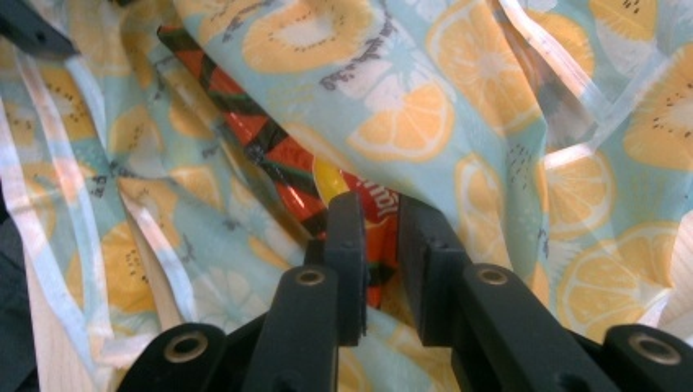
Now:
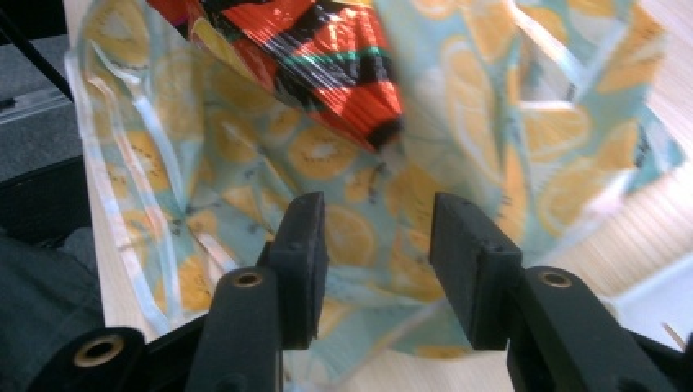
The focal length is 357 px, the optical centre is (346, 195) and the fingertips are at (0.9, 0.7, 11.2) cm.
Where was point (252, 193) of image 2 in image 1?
[214, 178]
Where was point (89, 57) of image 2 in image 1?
out of view
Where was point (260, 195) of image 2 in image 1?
[230, 184]
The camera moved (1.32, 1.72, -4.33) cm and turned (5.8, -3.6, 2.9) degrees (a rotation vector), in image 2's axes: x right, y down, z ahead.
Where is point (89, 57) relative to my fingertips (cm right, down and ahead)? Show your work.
Match in image 1: out of view, so can't triangulate
Depth by eye ≈ 24.7 cm
Right of the camera ≈ -18.0 cm
Down from the camera ≈ -9.7 cm
Offset = (right, down, depth) - fingertips = (-18.0, -9.7, 24.7) - (0.9, 0.7, 11.2) = (-18.9, -10.4, 13.5) cm
Between the fingers? no
